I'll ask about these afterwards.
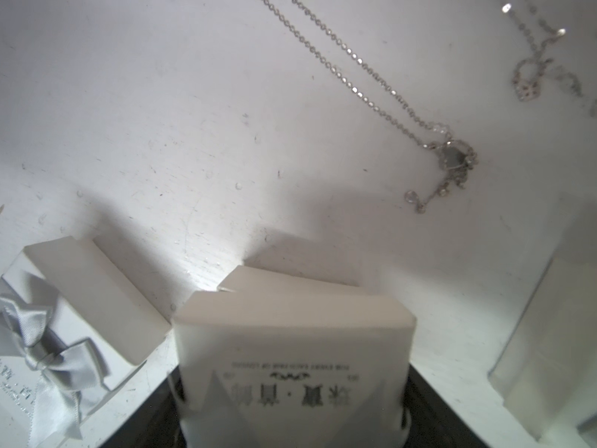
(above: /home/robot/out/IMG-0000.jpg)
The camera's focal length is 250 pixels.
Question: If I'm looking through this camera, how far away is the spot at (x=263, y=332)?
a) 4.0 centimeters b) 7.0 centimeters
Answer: b

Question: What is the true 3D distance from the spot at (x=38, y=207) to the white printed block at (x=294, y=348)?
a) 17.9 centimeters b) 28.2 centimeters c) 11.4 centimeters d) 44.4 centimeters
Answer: a

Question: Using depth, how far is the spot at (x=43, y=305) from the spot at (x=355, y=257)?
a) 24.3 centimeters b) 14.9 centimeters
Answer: b

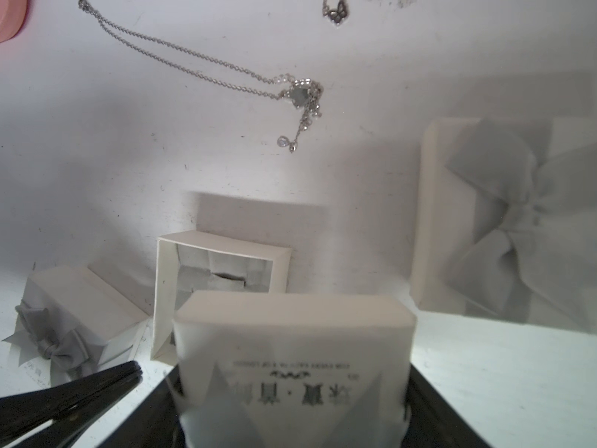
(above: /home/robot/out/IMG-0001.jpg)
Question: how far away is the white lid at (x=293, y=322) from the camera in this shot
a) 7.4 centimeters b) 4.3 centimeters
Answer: a

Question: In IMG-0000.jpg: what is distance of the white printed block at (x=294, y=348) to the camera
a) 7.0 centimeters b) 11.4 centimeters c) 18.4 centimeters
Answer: a

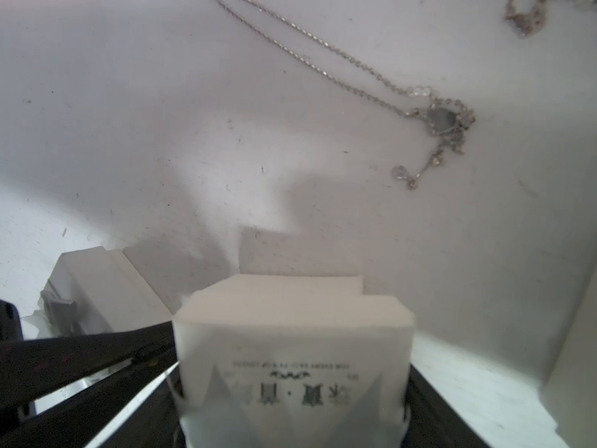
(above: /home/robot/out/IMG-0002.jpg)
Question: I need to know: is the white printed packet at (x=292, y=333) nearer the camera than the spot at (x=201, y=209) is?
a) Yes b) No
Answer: a

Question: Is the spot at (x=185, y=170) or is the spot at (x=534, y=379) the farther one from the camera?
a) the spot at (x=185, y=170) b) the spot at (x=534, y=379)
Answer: a

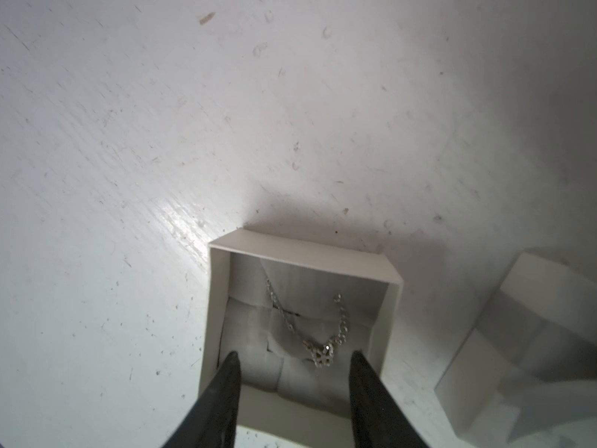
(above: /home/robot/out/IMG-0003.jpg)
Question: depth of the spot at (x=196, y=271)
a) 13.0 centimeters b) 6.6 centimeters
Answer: a

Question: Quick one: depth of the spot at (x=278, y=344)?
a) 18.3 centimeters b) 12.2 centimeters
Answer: b

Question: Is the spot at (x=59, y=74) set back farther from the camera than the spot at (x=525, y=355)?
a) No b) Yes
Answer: b

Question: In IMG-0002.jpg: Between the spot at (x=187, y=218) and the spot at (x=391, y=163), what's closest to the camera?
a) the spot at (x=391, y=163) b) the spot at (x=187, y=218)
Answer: a

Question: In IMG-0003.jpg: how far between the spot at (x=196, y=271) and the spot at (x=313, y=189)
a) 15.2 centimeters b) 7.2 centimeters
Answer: b

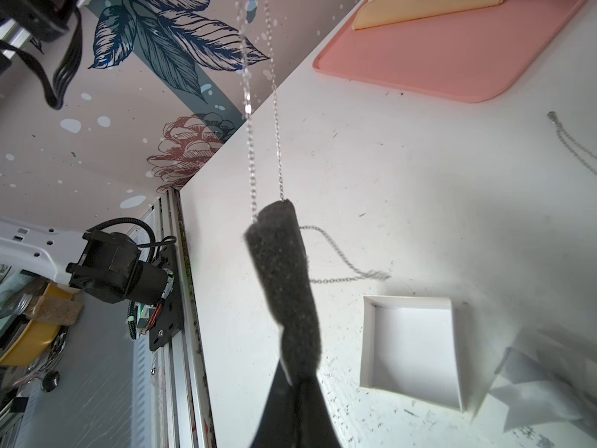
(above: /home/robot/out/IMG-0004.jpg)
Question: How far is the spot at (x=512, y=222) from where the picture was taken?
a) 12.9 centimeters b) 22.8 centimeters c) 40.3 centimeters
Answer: b

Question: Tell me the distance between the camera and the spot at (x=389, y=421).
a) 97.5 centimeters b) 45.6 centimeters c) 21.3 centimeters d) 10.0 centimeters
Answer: c

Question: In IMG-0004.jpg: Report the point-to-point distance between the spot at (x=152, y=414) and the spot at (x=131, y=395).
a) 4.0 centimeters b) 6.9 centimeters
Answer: b

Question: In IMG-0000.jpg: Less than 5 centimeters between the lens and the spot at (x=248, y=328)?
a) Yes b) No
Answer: b

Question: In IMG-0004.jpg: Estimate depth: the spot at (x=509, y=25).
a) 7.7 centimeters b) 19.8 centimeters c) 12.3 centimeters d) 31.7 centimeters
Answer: d

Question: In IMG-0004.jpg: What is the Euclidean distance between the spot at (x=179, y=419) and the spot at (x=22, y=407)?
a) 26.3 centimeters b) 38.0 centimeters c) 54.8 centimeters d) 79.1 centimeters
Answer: c

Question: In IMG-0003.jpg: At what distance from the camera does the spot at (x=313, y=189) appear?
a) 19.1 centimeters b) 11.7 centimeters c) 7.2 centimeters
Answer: b

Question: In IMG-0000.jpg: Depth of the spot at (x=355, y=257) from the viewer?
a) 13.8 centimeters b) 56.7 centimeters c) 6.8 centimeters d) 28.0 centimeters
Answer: a

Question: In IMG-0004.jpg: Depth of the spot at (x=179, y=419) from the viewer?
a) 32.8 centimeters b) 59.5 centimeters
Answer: a

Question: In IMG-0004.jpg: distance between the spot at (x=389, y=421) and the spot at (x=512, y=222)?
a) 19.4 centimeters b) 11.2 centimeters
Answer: a

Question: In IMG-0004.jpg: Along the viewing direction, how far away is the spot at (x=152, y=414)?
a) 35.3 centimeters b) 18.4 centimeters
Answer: a

